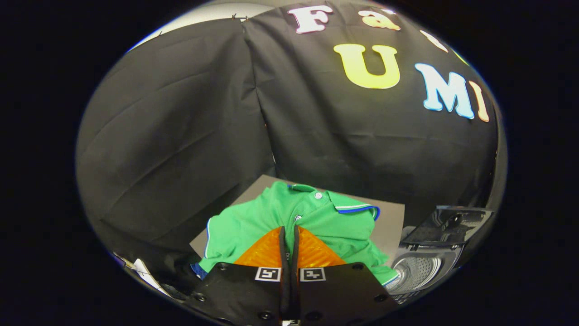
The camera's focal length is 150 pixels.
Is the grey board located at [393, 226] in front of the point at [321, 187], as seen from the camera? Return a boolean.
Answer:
true
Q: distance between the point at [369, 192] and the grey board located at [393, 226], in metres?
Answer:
approximately 0.702 m
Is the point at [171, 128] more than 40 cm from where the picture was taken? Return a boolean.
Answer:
true
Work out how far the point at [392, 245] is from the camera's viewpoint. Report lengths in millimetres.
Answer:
approximately 164 mm
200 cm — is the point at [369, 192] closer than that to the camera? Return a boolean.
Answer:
true
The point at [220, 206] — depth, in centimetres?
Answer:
approximately 74.3 cm
